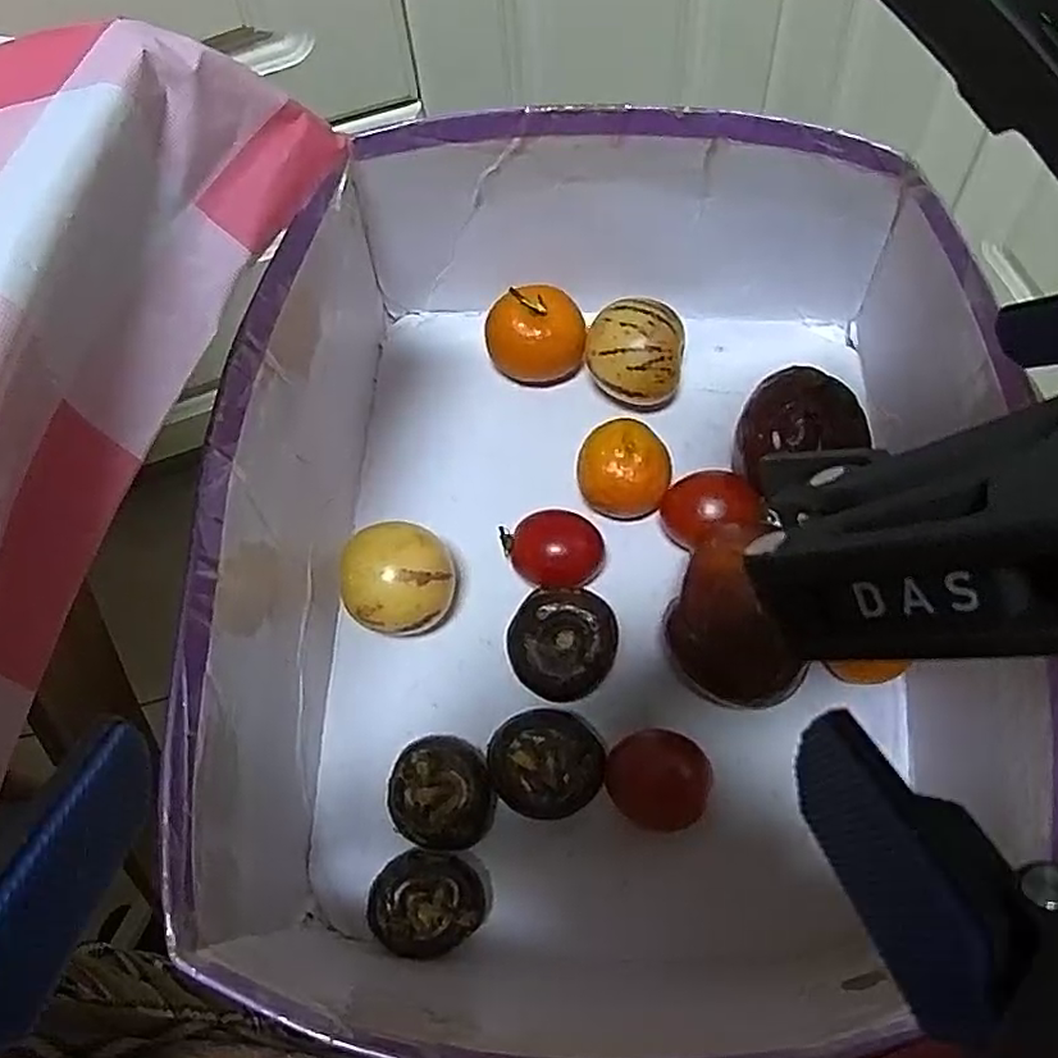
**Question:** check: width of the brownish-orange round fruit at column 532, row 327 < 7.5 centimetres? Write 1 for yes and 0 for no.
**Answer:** 1

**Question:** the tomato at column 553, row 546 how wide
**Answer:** approx. 3.6 centimetres

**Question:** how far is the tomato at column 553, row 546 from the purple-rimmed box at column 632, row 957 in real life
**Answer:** approx. 16.0 centimetres

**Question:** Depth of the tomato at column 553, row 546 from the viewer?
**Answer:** approx. 30.0 centimetres

